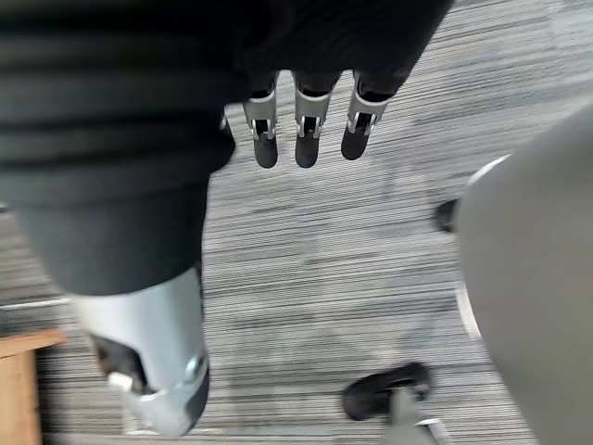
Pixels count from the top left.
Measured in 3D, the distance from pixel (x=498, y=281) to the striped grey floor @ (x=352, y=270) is 42.1 centimeters.
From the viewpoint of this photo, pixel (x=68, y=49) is 4.1 centimeters away.
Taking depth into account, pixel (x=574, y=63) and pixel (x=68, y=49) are 84.6 centimeters apart.
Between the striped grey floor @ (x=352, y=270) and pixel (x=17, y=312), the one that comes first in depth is the striped grey floor @ (x=352, y=270).
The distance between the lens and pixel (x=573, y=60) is 54.3 centimeters.
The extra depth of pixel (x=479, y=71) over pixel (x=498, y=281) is 43.4 centimeters.
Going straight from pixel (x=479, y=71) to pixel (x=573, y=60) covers 18.0 centimeters.
